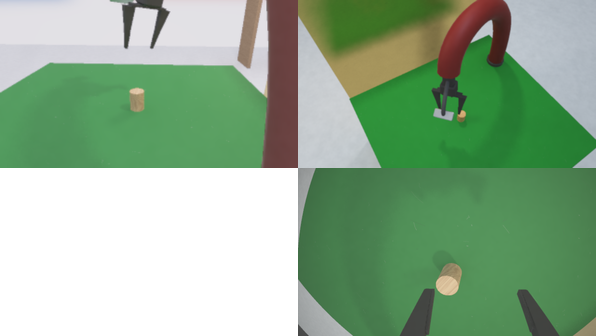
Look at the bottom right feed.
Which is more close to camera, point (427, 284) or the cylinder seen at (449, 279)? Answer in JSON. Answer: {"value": "cylinder seen at (449, 279)"}
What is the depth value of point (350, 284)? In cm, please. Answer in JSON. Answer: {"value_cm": 34.7}
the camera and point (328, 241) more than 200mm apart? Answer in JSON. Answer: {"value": true}
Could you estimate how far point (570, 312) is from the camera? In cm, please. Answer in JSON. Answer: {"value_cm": 25.9}
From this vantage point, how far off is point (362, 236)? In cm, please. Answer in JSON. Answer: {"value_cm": 29.2}
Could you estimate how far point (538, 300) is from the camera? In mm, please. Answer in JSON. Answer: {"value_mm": 265}
